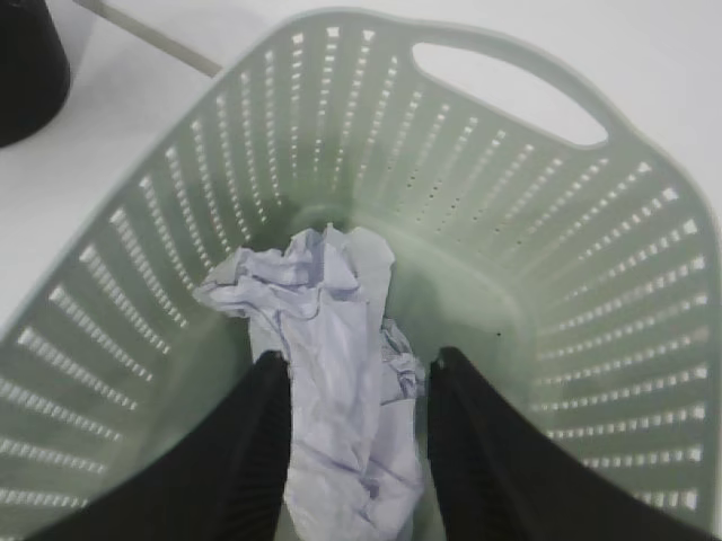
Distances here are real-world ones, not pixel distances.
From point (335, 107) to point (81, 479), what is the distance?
0.522 ft

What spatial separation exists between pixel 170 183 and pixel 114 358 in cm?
5.6

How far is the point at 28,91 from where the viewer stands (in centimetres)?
22.3

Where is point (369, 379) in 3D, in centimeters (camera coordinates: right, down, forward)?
(0.2, 4.3, 18.2)

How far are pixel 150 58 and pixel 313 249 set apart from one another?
13.9cm

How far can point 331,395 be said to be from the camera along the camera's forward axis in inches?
6.99

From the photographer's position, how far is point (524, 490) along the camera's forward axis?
6.9 centimetres

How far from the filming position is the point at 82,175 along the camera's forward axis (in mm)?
234

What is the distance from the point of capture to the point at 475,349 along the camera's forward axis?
0.232 metres

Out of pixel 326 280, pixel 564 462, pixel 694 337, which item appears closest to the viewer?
pixel 564 462

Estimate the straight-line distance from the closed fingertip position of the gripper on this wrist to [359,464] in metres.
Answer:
0.065

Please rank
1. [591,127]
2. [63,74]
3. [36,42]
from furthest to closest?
[591,127], [63,74], [36,42]

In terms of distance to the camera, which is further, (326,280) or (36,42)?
(36,42)

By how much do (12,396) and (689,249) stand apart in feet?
0.650

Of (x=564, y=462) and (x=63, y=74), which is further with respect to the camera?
(x=63, y=74)

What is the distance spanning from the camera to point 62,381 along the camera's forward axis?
147 millimetres

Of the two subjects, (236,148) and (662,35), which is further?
(662,35)

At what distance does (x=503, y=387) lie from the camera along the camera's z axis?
22.6 cm

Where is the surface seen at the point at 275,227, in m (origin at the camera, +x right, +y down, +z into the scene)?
(-0.037, -0.009, 0.232)

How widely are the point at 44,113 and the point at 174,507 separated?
22.2 cm

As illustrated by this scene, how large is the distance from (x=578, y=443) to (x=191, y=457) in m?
0.158

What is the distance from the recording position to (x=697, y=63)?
0.343 meters

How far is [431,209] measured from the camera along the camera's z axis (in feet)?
0.802

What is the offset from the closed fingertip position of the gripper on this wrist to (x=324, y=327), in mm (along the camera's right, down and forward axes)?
(-12, 1, 66)

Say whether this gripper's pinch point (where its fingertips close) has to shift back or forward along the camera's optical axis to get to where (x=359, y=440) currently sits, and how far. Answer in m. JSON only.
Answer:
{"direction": "forward", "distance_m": 0.053}

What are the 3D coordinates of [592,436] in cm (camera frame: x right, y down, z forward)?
(7.8, 6.4, 19.0)

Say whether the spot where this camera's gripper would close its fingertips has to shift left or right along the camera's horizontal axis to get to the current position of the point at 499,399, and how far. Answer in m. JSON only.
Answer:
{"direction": "right", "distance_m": 0.024}
